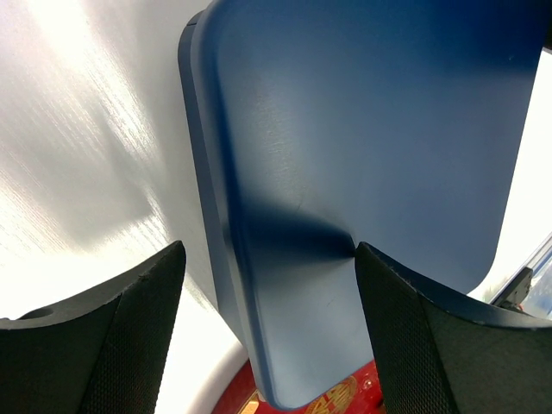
The left/right gap between the gripper fingers and the blue lid at [363, 120] measures 0.04 m to the right.
To grasp the gold emblem at [336, 400], the jaws have to slide right.
The distance between the camera and the gold emblem at [336, 400] comes out to 0.32 m.
